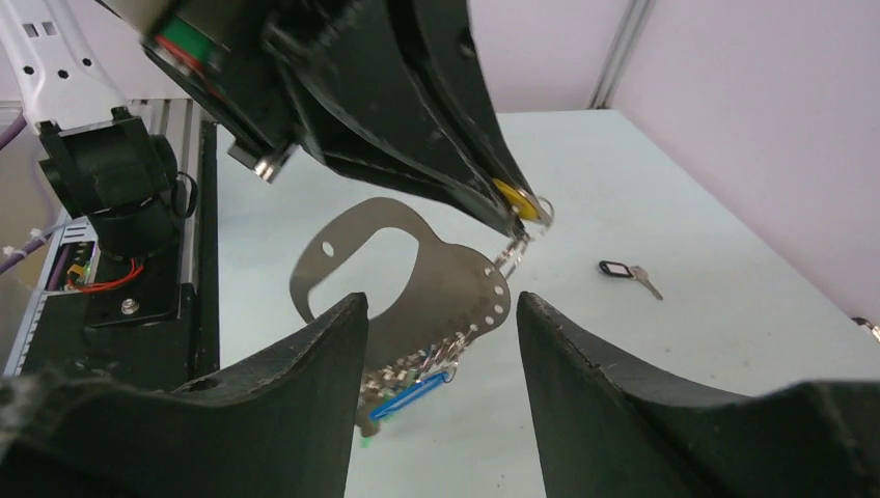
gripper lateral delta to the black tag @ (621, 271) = Right 213 mm
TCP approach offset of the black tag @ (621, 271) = 238 mm
